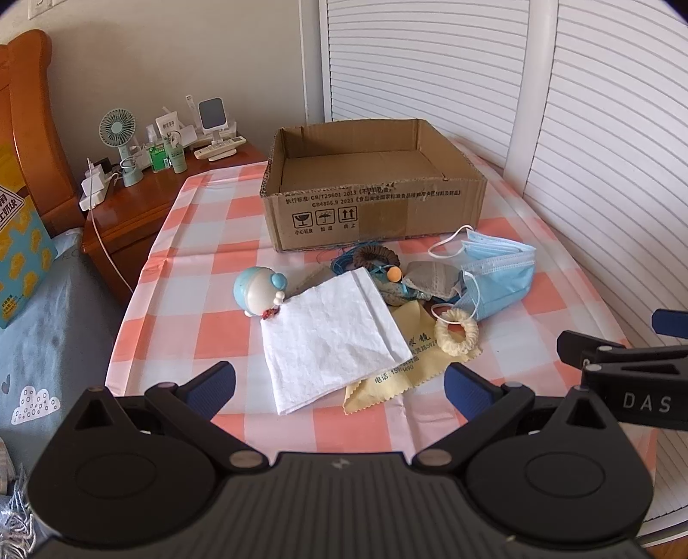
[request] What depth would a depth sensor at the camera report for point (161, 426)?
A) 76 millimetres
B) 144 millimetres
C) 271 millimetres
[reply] A) 76 millimetres
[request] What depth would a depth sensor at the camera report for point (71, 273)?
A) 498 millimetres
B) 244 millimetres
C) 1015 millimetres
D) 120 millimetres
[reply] A) 498 millimetres
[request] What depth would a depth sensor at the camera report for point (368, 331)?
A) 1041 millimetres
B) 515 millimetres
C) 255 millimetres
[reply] C) 255 millimetres
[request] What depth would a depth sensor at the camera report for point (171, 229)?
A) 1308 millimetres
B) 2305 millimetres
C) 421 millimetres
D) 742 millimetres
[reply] C) 421 millimetres
